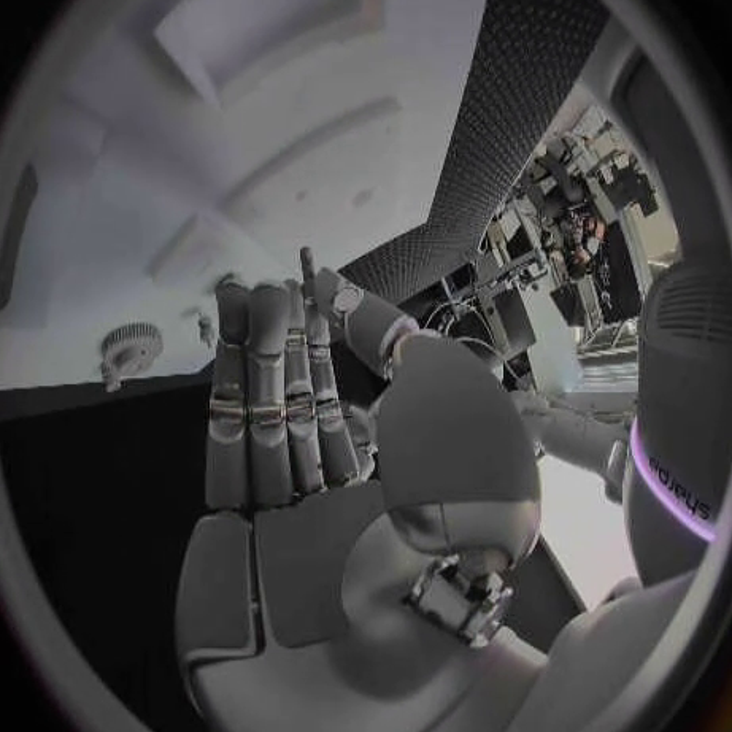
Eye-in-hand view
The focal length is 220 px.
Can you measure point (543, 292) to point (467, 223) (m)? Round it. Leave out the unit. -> 3.35
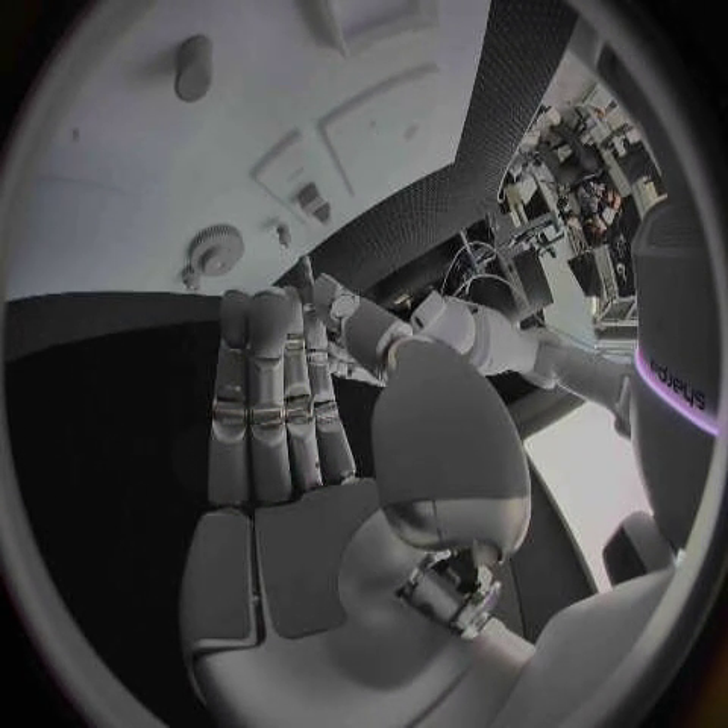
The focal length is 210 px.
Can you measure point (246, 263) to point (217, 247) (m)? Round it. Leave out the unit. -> 0.08
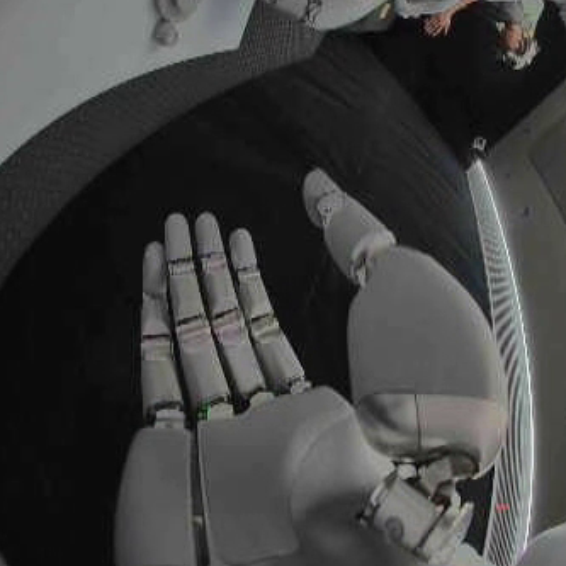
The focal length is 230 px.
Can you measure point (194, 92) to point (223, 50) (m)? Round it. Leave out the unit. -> 0.07
